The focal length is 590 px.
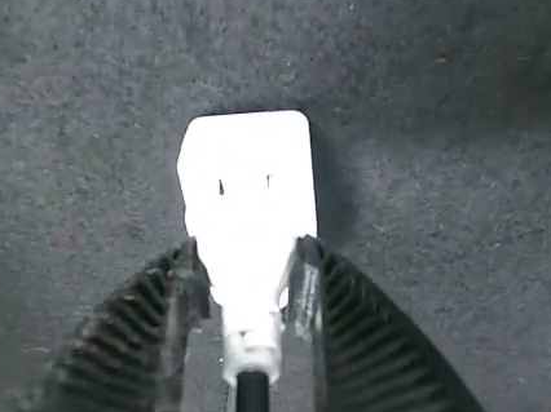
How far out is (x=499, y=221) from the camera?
15.8cm

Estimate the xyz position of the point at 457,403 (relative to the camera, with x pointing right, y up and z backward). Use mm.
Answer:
(26, -29, -86)

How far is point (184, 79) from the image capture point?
0.136 metres

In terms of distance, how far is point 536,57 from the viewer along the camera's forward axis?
128mm

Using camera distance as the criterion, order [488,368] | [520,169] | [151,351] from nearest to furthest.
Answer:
[151,351], [520,169], [488,368]

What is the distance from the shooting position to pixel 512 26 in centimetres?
12.4

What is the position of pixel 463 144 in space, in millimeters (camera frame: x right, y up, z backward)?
(46, 15, -144)

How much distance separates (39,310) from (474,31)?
0.152 metres

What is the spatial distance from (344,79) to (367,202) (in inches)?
1.45

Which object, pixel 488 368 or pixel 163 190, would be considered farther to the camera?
pixel 488 368

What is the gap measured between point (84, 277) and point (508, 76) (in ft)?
0.429

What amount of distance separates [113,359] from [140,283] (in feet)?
0.067

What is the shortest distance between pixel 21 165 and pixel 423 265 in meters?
0.114

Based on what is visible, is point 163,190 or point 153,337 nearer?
point 153,337

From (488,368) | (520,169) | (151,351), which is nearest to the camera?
(151,351)

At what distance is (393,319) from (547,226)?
3.04 inches

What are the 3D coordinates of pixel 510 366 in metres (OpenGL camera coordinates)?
(0.078, -0.053, -0.198)

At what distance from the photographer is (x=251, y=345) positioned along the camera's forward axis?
119mm

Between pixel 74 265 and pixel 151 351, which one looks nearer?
pixel 151 351

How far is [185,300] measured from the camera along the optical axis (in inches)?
4.48

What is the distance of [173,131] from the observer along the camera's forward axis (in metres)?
0.145

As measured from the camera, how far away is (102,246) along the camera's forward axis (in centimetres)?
17.2

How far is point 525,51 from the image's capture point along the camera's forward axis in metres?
0.128
